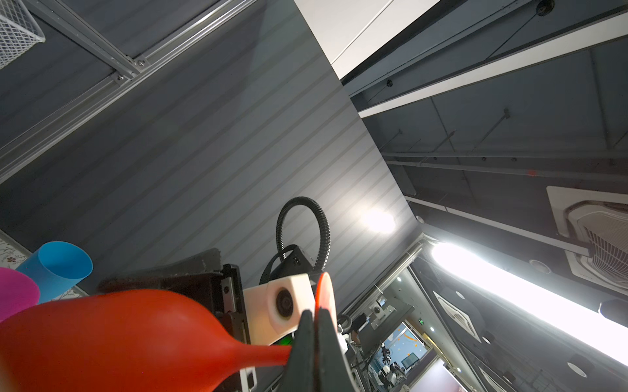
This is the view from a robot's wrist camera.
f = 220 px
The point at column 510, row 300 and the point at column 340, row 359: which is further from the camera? The point at column 510, row 300.
